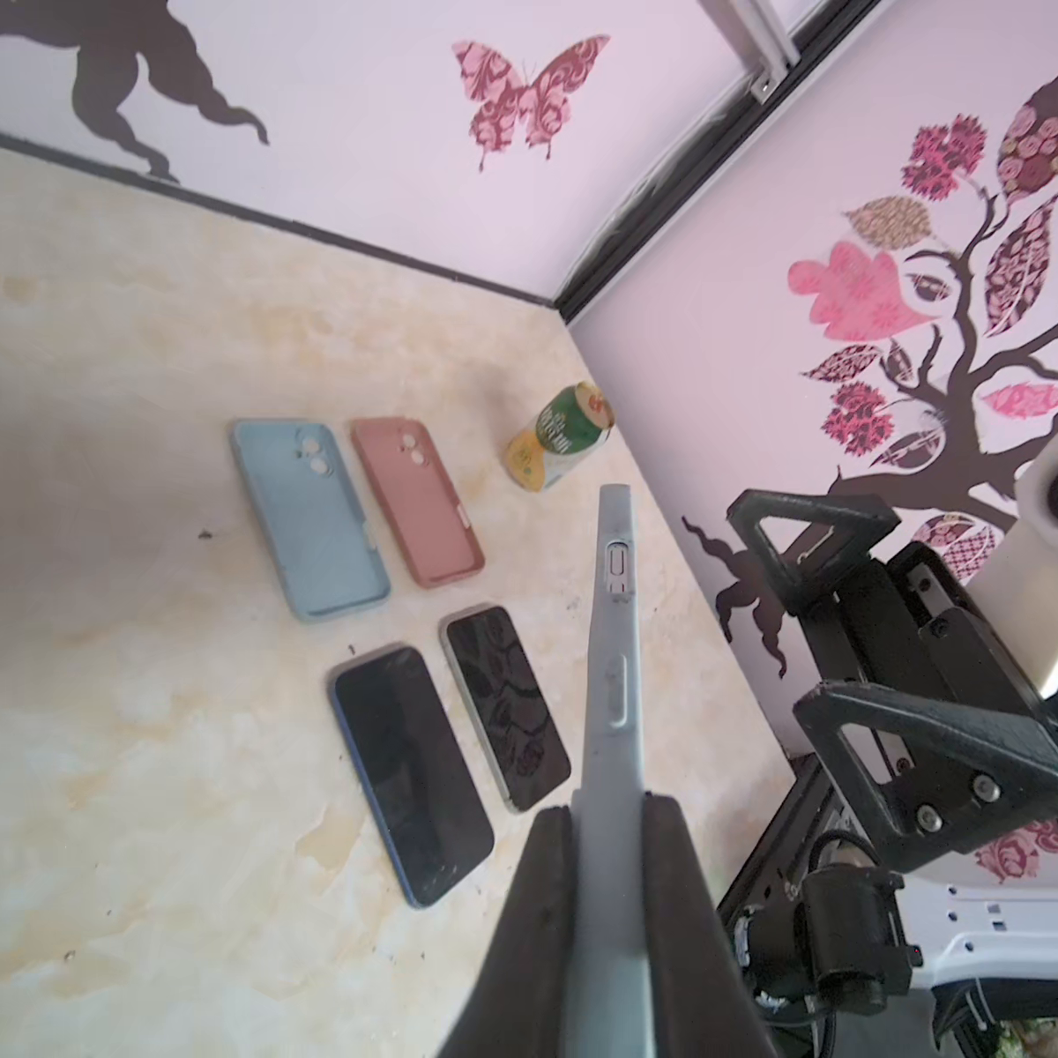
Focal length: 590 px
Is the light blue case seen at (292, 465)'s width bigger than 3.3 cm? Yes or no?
yes
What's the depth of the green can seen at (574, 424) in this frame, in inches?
22.9
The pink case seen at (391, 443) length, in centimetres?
15.5
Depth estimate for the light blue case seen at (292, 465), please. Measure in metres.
0.448
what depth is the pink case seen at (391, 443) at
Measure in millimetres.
532
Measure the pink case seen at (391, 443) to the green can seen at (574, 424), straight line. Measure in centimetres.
17.1
